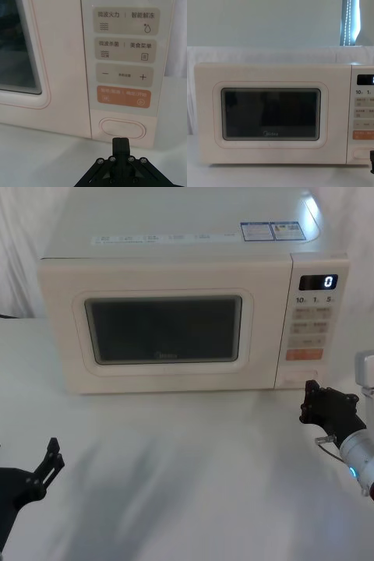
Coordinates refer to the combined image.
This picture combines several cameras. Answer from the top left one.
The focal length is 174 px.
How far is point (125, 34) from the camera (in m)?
0.158
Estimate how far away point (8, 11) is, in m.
0.179
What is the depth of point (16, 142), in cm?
24.4
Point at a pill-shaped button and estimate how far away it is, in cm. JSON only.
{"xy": [123, 129], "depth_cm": 21.4}
